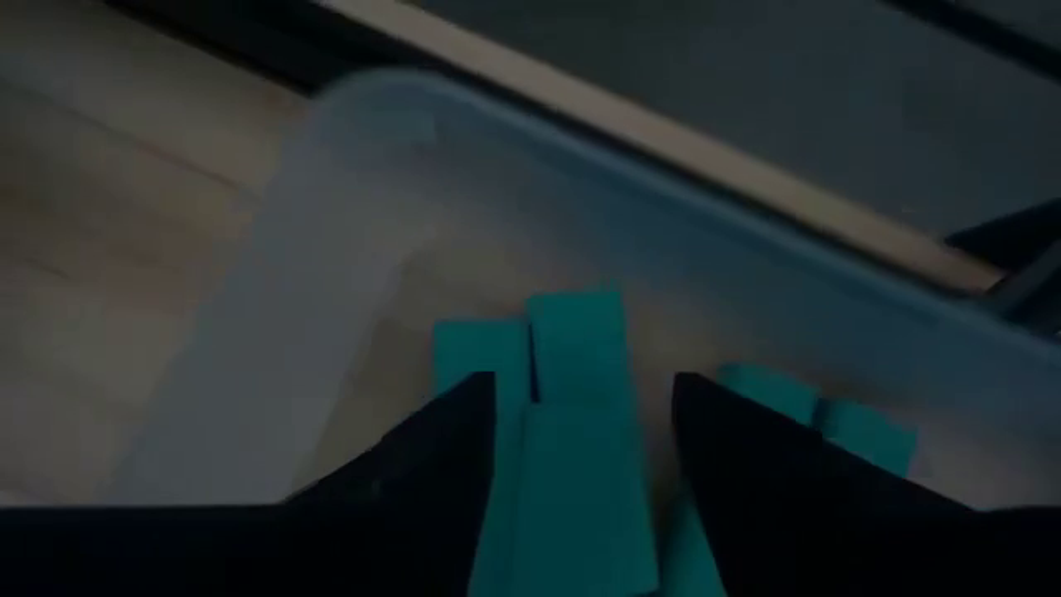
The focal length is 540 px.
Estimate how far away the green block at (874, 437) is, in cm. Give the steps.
True span: about 2.6 cm
Edges: (826, 413), (912, 456)
Span in pixels = sqrt((912 - 826)^2 + (456 - 413)^2) = 96 px
Distance = focal length * true span / span in pixels = 540 * 2.6 / 96 = 14.6 cm
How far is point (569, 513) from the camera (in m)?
0.12
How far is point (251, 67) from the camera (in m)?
0.16
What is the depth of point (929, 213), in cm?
92.5
